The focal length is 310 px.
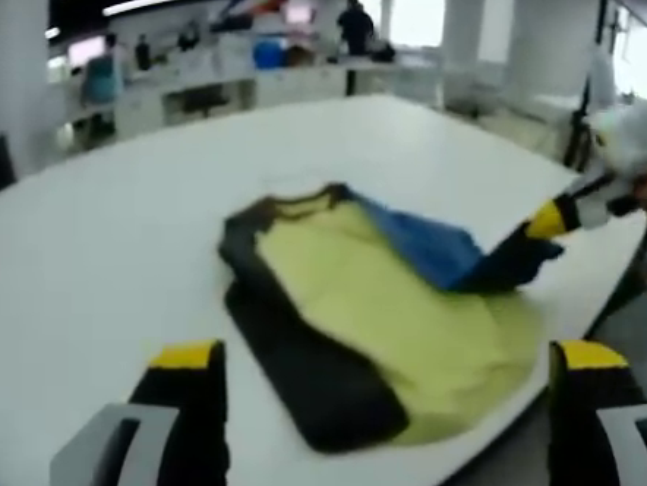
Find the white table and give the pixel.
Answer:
(81, 252)

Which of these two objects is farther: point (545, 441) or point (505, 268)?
point (505, 268)

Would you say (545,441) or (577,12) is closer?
(545,441)

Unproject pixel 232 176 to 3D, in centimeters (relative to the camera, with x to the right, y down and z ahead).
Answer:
(-20.0, -13.7, 63.8)

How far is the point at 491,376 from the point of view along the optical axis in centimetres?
25.4

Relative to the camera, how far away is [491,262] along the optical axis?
319mm

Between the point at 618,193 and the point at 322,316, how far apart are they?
33.0cm

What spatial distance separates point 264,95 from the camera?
2.247 meters

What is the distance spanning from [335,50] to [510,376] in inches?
118.69

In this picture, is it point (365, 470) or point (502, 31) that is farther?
point (502, 31)

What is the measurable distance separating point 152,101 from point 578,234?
8.201ft

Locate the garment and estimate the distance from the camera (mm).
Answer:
(359, 318), 331 mm

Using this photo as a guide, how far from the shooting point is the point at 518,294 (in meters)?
0.337

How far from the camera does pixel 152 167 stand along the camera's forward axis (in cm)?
70.3

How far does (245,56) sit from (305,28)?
315.0 cm

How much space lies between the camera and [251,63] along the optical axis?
2.230m

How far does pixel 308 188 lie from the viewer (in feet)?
1.924

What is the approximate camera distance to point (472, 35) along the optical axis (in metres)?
3.326

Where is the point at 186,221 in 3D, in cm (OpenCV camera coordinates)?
(-24.2, -3.2, 50.8)
